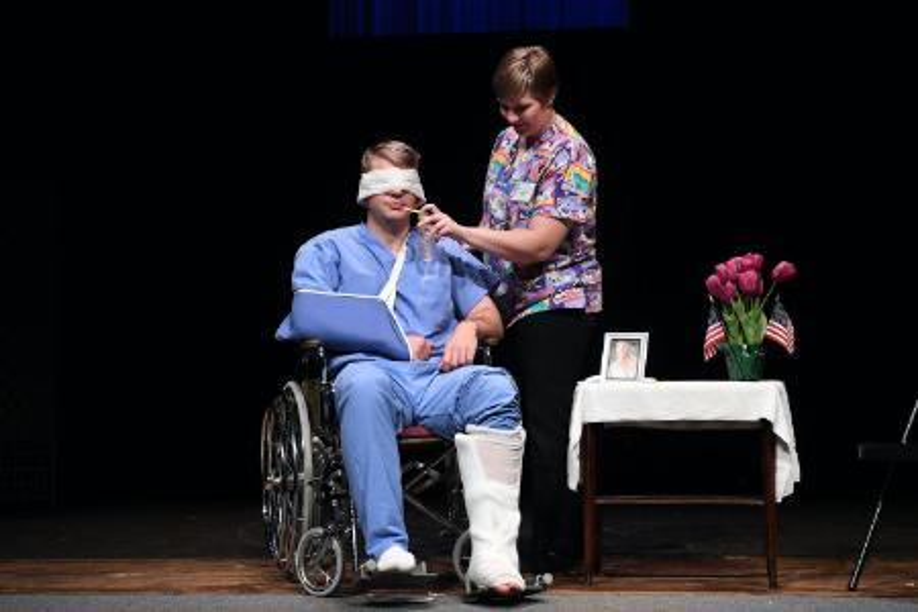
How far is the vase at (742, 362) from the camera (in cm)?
670.6
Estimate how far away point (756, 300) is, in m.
6.873
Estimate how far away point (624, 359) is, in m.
6.873
